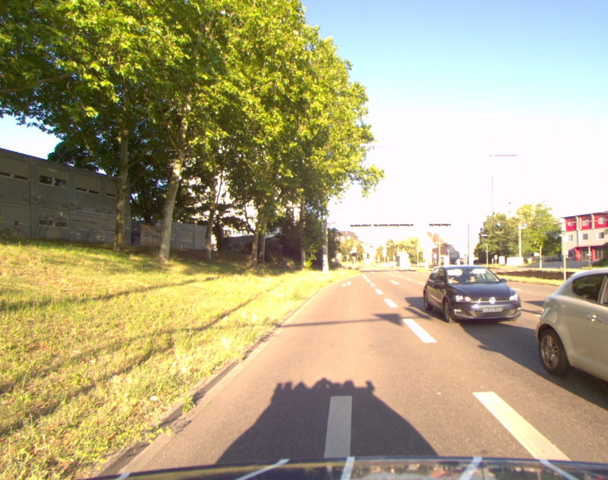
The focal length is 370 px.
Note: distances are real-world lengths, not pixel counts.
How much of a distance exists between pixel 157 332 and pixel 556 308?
775 cm

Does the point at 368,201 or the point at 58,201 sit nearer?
the point at 58,201

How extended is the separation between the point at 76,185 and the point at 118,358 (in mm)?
28158

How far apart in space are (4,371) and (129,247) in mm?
28059

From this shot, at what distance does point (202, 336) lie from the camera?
29.2 ft

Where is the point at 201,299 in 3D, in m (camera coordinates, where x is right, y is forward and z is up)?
(-3.52, 13.90, -2.17)

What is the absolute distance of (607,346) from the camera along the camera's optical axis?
130 inches

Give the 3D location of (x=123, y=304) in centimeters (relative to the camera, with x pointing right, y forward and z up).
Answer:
(-475, 1078, -177)

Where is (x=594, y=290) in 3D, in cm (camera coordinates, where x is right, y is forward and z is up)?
(345, 399, -59)

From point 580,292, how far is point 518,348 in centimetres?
270

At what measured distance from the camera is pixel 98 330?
7757 mm

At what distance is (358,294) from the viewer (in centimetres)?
1959

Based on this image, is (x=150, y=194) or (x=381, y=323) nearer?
(x=381, y=323)

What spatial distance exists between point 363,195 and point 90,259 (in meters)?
29.0

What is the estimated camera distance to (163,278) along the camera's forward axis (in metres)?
16.9

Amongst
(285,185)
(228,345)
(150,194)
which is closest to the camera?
(228,345)

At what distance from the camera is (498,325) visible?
8719mm

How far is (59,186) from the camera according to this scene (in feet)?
101

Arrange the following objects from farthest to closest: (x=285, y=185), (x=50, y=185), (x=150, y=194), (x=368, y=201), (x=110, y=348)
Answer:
(x=368, y=201) > (x=150, y=194) > (x=50, y=185) > (x=285, y=185) > (x=110, y=348)

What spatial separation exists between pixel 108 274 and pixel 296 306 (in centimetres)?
677

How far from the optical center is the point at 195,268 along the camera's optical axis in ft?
75.9

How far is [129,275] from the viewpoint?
606 inches

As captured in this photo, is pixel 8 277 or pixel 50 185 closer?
pixel 8 277
